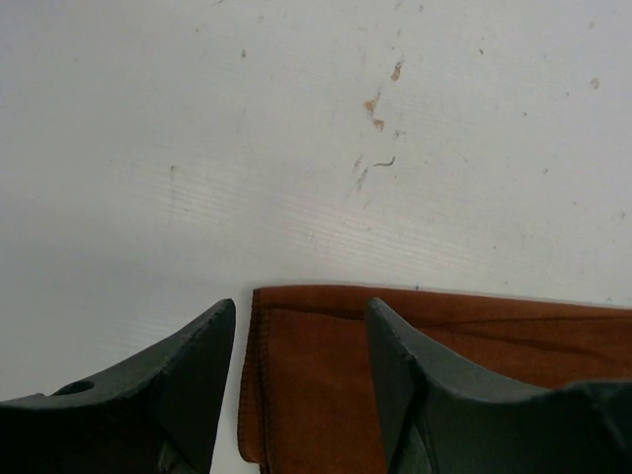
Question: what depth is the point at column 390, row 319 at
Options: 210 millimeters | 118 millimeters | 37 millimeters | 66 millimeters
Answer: 118 millimeters

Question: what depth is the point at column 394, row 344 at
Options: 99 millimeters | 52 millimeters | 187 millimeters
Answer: 99 millimeters

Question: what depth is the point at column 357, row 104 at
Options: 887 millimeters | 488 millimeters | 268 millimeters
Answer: 268 millimeters

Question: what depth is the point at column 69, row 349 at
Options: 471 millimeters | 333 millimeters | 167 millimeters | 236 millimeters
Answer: 236 millimeters

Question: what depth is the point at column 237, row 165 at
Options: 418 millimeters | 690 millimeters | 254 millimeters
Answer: 254 millimeters

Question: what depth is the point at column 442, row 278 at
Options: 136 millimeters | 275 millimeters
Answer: 275 millimeters

